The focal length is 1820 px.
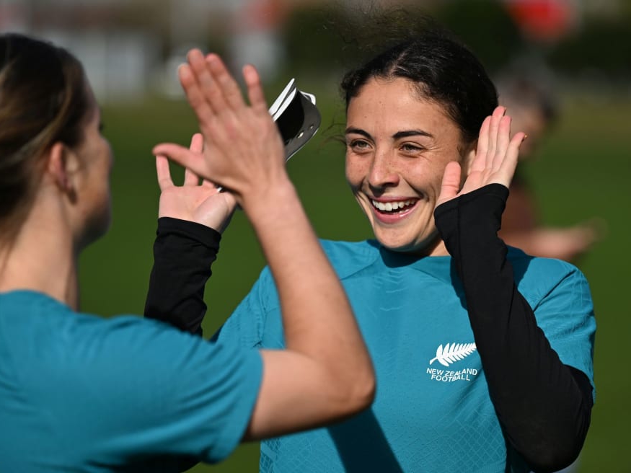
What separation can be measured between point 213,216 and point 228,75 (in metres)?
1.97

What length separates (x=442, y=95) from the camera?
5.92 meters

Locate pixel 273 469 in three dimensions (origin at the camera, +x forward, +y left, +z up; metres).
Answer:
(5.69, 0.13, -0.73)

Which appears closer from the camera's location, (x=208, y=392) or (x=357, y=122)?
(x=208, y=392)

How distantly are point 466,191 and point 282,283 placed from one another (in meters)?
1.17

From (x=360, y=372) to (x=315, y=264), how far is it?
264mm

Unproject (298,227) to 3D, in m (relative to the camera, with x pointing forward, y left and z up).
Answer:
(4.04, 0.04, 0.02)

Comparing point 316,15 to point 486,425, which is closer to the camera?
point 486,425

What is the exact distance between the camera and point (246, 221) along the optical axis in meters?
34.4

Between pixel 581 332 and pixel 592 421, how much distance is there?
888cm

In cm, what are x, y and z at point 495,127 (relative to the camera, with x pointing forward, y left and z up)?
(526, -52, 31)

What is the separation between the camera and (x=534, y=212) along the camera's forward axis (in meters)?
12.0

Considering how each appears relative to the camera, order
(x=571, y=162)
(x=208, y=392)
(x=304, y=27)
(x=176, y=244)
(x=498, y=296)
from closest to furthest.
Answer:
1. (x=208, y=392)
2. (x=498, y=296)
3. (x=176, y=244)
4. (x=304, y=27)
5. (x=571, y=162)

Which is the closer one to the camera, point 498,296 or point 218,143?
point 218,143

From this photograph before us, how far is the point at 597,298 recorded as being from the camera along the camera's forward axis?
22533mm

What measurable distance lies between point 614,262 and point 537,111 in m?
15.0

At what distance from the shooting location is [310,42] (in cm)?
711

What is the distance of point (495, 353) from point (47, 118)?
4.55 ft

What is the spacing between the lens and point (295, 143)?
241 inches

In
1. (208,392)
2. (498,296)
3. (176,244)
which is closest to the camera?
(208,392)

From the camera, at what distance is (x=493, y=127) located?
17.3 ft

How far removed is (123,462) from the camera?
12.9 ft

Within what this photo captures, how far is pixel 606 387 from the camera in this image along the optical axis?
15879 mm
